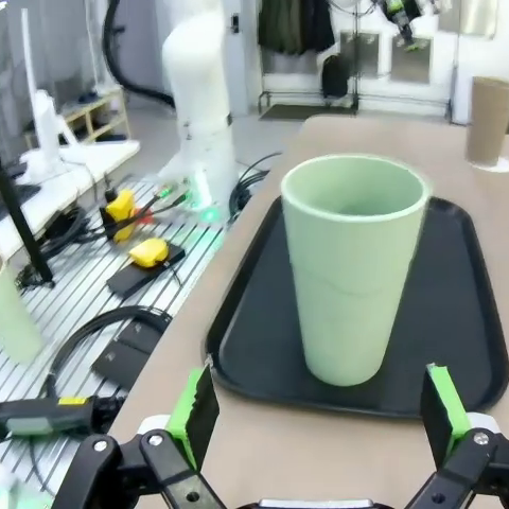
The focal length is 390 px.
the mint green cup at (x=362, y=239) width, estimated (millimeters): 74
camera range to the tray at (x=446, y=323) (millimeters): 345
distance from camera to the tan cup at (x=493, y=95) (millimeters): 550
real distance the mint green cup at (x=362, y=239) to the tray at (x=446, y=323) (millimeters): 193
